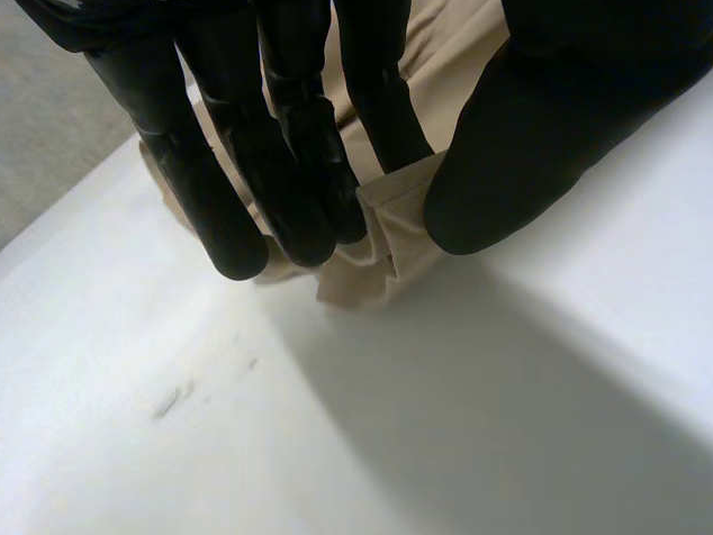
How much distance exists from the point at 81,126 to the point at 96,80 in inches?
2.72

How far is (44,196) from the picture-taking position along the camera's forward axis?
64.7cm

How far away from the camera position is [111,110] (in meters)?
0.64

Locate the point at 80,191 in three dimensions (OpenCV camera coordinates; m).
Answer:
(-0.391, -0.108, 0.621)

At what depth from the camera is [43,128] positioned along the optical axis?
24.08 inches

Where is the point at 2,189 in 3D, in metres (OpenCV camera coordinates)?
(-0.501, -0.111, 0.621)

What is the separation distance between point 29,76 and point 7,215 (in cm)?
20.0

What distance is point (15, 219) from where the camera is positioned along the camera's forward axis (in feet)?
2.11

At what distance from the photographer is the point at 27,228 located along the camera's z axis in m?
0.64

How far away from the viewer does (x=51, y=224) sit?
591mm

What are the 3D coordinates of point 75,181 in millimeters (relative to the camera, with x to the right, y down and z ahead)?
(-421, -129, 658)

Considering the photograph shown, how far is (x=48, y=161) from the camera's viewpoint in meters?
0.63

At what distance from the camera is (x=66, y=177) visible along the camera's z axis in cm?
65.1

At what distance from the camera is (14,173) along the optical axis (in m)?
0.62
